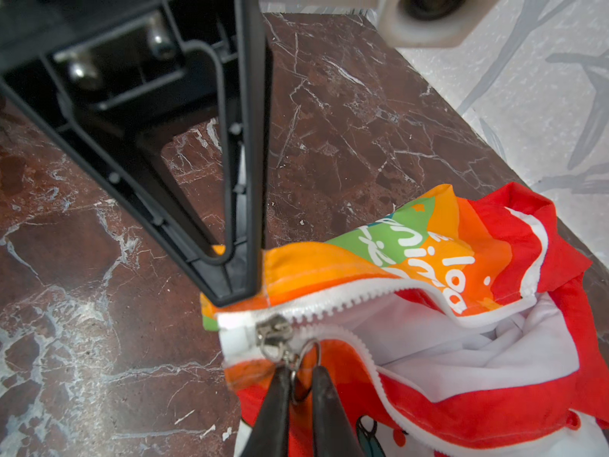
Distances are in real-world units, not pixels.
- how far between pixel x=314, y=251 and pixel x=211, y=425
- ~19.3 cm
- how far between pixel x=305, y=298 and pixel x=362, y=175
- ~31.9 cm
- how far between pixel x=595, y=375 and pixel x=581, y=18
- ~45.7 cm
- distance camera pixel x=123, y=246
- ~25.1 cm
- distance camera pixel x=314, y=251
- ~9.0 cm
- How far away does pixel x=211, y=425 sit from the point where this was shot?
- ~20.0 cm
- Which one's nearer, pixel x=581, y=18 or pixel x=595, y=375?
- pixel x=595, y=375
